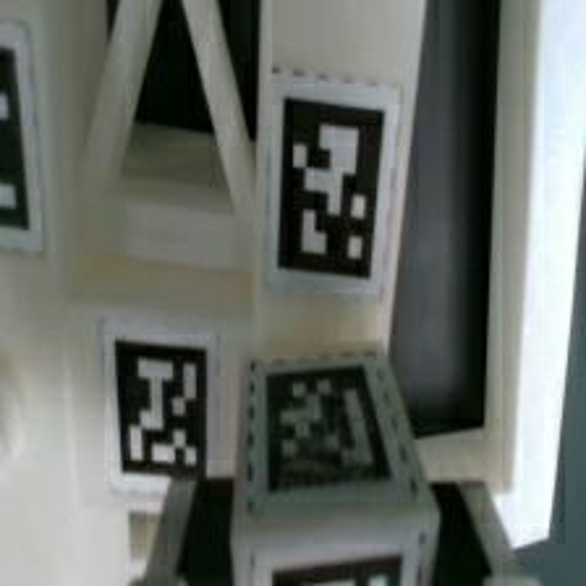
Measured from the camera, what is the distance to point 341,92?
0.288ft

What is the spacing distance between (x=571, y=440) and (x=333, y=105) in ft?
0.66

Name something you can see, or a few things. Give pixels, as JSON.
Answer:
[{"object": "block", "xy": [328, 432]}]

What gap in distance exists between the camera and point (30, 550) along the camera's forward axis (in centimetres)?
11.5

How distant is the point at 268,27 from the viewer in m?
0.09

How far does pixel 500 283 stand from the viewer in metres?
0.18

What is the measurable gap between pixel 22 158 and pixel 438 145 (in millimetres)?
152

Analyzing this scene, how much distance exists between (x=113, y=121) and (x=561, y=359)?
173 mm

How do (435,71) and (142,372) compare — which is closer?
(142,372)

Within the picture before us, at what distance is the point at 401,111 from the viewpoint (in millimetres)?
89

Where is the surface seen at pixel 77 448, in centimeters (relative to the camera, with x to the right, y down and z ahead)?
(-5.7, 2.3, 10.8)

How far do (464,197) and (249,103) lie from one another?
9.8 cm

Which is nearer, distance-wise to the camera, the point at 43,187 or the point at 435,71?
the point at 43,187

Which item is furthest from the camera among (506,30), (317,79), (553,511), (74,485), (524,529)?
(553,511)

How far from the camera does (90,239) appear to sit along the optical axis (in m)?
0.11

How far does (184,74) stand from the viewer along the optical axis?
0.17 metres

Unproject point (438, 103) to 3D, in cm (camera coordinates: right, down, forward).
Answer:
(6.0, -4.4, 17.6)

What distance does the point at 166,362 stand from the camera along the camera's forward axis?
102mm
